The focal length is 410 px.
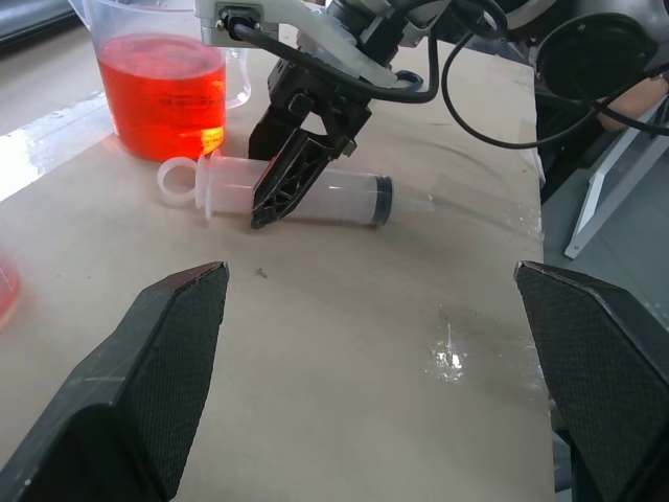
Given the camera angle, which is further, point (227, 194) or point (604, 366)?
point (227, 194)

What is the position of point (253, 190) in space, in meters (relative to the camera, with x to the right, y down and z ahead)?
(-0.053, -0.039, 0.253)

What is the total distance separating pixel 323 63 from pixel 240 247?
115 millimetres

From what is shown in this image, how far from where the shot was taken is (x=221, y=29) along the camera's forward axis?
0.652ft

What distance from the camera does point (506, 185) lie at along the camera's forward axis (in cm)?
36.8

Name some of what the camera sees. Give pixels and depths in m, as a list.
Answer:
- syringe (341, 197): 0.263 m

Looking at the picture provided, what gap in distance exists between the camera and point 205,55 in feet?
0.867

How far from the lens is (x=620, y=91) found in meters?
0.252

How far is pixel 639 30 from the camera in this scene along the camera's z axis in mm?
226

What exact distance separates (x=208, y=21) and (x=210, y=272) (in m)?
0.161

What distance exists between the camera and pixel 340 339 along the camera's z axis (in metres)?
0.218

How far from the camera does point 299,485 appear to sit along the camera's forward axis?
0.164 metres

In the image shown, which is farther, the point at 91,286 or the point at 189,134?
the point at 189,134

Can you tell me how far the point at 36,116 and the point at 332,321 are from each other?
0.948 feet

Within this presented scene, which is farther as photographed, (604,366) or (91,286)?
(91,286)

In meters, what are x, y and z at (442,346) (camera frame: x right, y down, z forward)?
(0.057, 0.051, 0.229)

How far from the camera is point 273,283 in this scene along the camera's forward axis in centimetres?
23.6

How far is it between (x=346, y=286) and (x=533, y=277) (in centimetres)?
15.7
